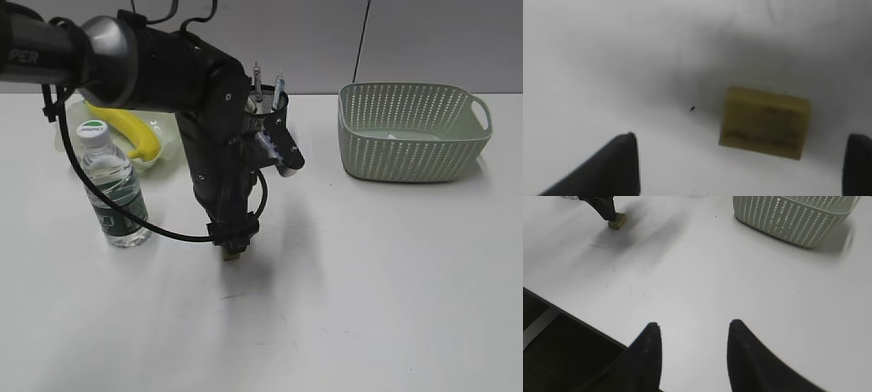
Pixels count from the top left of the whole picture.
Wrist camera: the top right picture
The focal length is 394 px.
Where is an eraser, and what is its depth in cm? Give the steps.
Position in the image: (764, 122)
Opposite edges: (723, 114), (807, 130)
Apparent span = sqrt((807 - 723)^2 + (130 - 114)^2) = 86 px
Physical span: about 3.1 cm
Depth = focal length * physical span / apparent span = 394 * 3.1 / 86 = 14.2 cm
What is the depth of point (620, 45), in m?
0.16
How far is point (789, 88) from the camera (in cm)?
15.3
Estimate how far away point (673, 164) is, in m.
0.17
